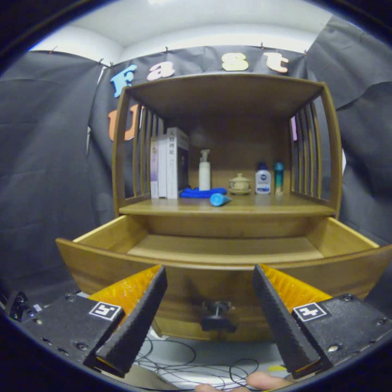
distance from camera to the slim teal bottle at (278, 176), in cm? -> Approximately 63.5 cm.
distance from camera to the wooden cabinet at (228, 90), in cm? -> Approximately 42.2 cm.
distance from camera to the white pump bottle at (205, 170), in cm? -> Approximately 66.4 cm.
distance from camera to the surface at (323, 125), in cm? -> Approximately 77.6 cm.
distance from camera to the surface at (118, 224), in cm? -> Approximately 38.2 cm.
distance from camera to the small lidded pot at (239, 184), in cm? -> Approximately 61.7 cm.
